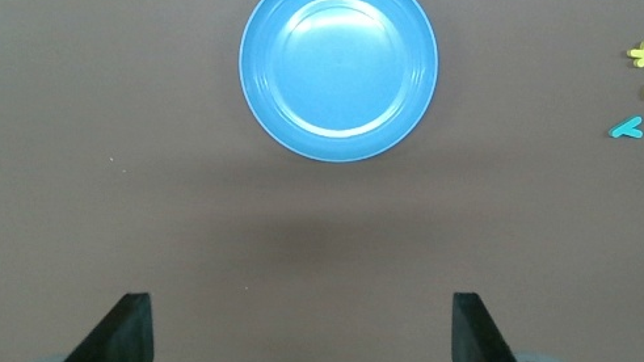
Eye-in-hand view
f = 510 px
(1) Is 22 cm more than the distance from the fingertips to the blue plate at (339, 43)?
Solution: No
